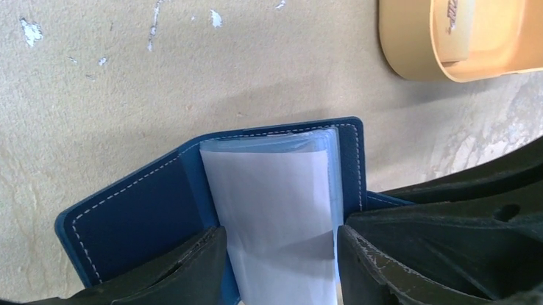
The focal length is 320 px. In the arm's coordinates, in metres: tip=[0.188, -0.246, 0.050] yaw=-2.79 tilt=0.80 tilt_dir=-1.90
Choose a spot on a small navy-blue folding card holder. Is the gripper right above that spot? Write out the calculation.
Small navy-blue folding card holder: at (138, 221)
Going straight down, the gripper lands at: (280, 232)
Error right in the picture ~ -0.058 m
Error up in the picture ~ 0.016 m
Picture right, in the arm's axes = (cos(yaw), sin(yaw)) = (cos(-2.79), sin(-2.79)) = (-0.939, -0.344)
Picture up, in the arm's axes = (-sin(yaw), cos(yaw)) = (0.344, -0.939)
Move = error right * picture right + error up * picture up = -0.058 * (-0.939, -0.344) + 0.016 * (0.344, -0.939) = (0.060, 0.005) m
Target = tip + move = (0.188, -0.246) + (0.060, 0.005) = (0.248, -0.241) m
Length of the move = sqrt(0.060**2 + 0.005**2) = 0.060 m
Lined up (within 0.02 m)? 0.060 >= 0.02, so no
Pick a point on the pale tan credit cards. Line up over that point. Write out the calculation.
Pale tan credit cards: at (454, 29)
Going straight down, the gripper lands at: (280, 232)
Error right in the picture ~ 0.156 m
Error up in the picture ~ 0.111 m
Picture right, in the arm's axes = (cos(yaw), sin(yaw)) = (cos(-2.79), sin(-2.79)) = (-0.939, -0.344)
Picture up, in the arm's axes = (-sin(yaw), cos(yaw)) = (0.344, -0.939)
Move = error right * picture right + error up * picture up = 0.156 * (-0.939, -0.344) + 0.111 * (0.344, -0.939) = (-0.108, -0.158) m
Target = tip + move = (0.188, -0.246) + (-0.108, -0.158) = (0.080, -0.404) m
Length of the move = sqrt((-0.108)**2 + (-0.158)**2) = 0.191 m
Lined up to begin with (within 0.02 m)? 0.191 >= 0.02, so no
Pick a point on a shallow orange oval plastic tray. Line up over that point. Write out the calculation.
Shallow orange oval plastic tray: at (414, 67)
Going straight down, the gripper lands at: (280, 232)
Error right in the picture ~ 0.103 m
Error up in the picture ~ 0.080 m
Picture right, in the arm's axes = (cos(yaw), sin(yaw)) = (cos(-2.79), sin(-2.79)) = (-0.939, -0.344)
Picture up, in the arm's axes = (-sin(yaw), cos(yaw)) = (0.344, -0.939)
Move = error right * picture right + error up * picture up = 0.103 * (-0.939, -0.344) + 0.080 * (0.344, -0.939) = (-0.069, -0.111) m
Target = tip + move = (0.188, -0.246) + (-0.069, -0.111) = (0.119, -0.357) m
Length of the move = sqrt((-0.069)**2 + (-0.111)**2) = 0.131 m
Lined up to begin with (within 0.02 m)? 0.131 >= 0.02, so no
